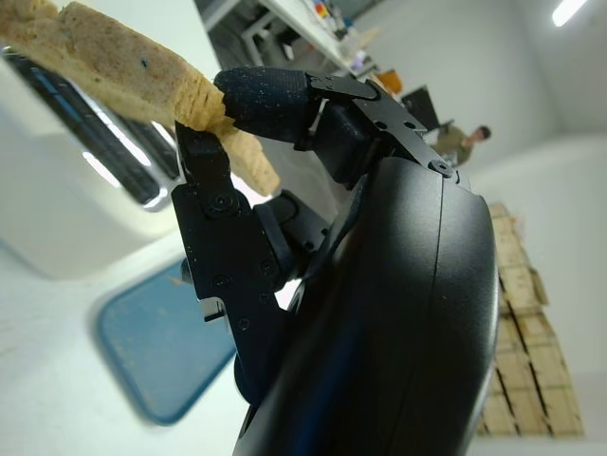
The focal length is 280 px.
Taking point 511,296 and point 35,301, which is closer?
point 35,301

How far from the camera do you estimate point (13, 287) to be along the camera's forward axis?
0.261 m

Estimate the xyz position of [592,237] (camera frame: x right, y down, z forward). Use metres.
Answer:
(2.947, 0.137, 2.718)

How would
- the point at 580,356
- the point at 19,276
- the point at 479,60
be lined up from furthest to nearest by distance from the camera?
the point at 479,60 → the point at 580,356 → the point at 19,276

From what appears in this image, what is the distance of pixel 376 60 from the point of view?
4.365 m

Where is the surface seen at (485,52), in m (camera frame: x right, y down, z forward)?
(2.565, -2.269, 3.742)

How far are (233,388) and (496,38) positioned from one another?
5034 mm

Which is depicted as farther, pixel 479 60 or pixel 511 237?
pixel 479 60

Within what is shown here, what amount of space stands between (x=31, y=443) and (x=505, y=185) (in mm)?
3953

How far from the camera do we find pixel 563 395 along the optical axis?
8.157 ft

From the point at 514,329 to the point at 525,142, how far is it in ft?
7.927

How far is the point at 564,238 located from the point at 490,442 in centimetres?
218.3

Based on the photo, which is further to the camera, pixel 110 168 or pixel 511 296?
pixel 511 296

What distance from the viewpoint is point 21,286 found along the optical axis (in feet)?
0.873

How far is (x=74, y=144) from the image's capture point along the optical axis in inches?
7.53

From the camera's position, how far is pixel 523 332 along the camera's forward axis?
8.818 ft

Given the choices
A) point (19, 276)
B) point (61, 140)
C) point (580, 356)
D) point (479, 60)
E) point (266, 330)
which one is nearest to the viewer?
point (266, 330)

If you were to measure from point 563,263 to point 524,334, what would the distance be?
864 mm

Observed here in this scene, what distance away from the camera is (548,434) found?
2559mm

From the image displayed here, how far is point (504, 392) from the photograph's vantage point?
8.853 feet

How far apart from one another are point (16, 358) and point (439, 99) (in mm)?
4824

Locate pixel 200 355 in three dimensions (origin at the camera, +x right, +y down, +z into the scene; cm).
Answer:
(-12.8, 18.4, 39.4)

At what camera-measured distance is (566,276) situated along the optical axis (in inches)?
111.24
